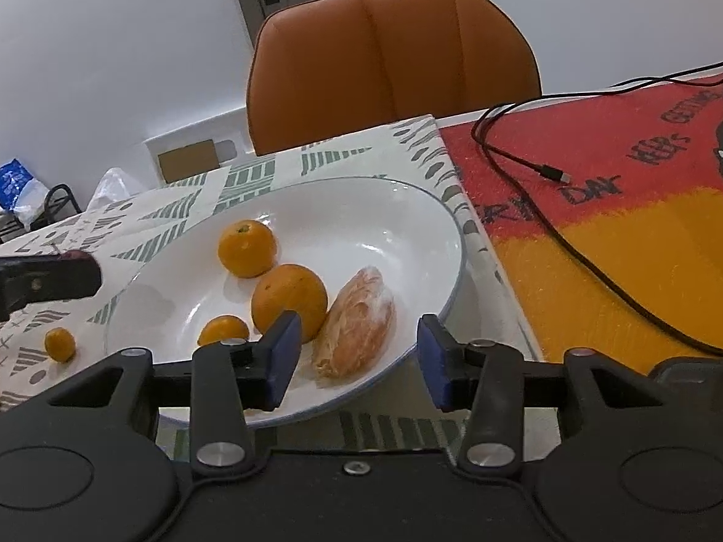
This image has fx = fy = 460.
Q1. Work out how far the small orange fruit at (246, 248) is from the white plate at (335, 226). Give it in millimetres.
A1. 61mm.

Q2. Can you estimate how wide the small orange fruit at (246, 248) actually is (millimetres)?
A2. 39mm.

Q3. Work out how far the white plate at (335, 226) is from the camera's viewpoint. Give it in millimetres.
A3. 306mm.

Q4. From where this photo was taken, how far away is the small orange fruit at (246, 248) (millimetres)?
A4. 288mm.

